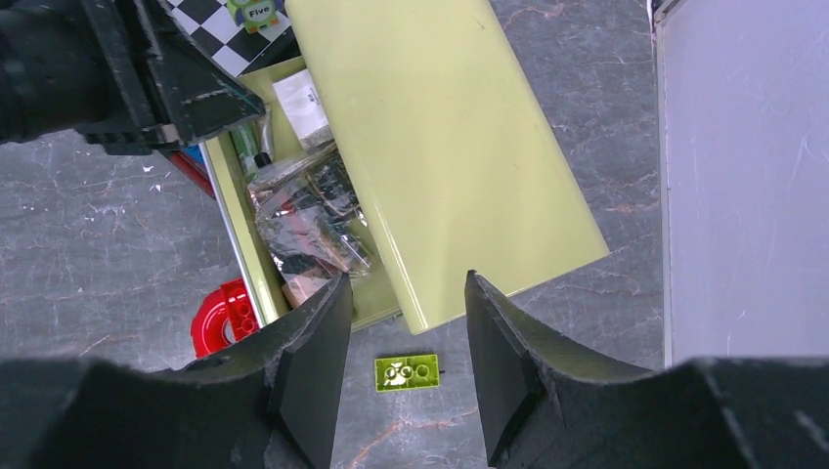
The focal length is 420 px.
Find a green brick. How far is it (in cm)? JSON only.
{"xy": [408, 371], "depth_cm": 43.5}
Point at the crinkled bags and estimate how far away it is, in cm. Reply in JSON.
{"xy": [308, 215], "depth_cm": 36.8}
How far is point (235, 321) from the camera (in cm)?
42.1
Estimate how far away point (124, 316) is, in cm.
42.7
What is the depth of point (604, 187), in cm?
51.9
